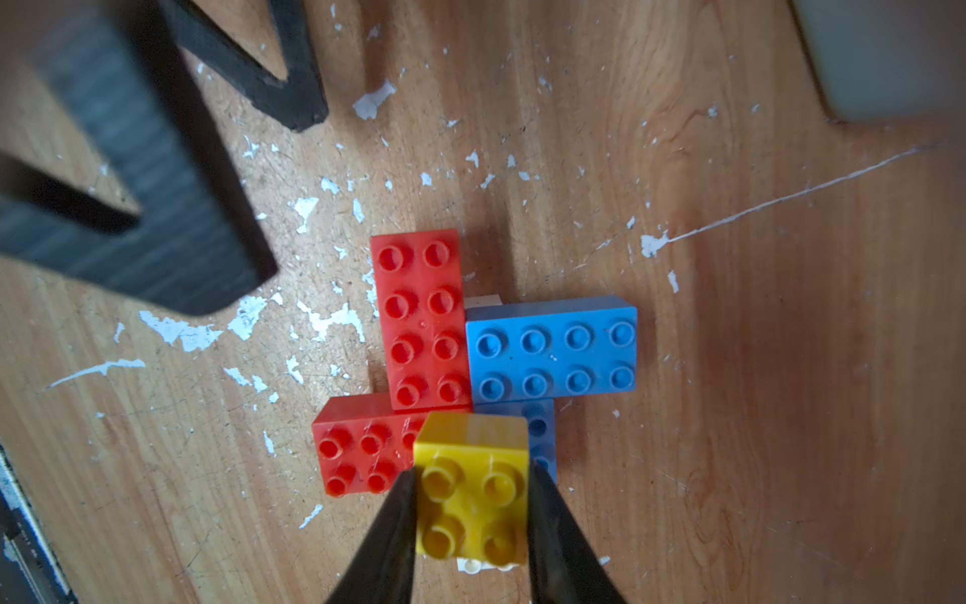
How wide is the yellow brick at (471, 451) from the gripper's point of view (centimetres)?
Something like 3 cm.
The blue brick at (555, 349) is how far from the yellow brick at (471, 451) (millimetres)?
That's roughly 57 mm.
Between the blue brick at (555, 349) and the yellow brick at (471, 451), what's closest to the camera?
It looks like the yellow brick is nearer.
